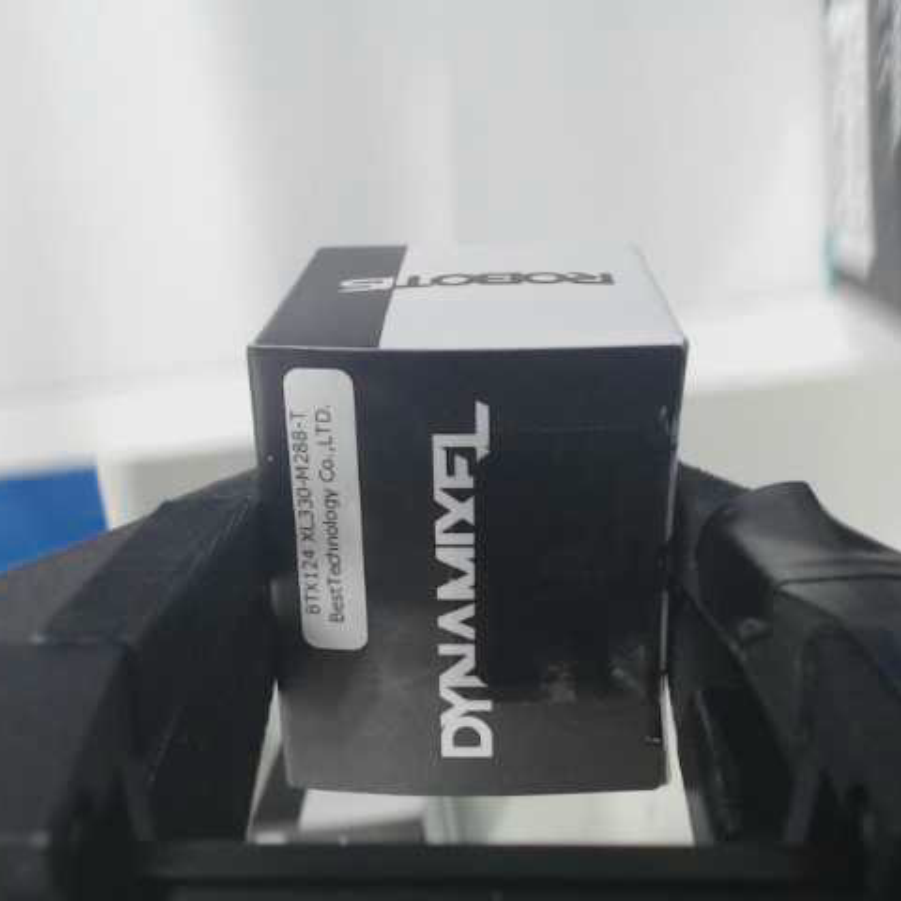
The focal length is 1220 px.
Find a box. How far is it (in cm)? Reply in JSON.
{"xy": [470, 528], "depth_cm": 13.4}
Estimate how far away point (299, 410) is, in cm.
13.0
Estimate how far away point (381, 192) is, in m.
0.247
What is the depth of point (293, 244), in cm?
25.2
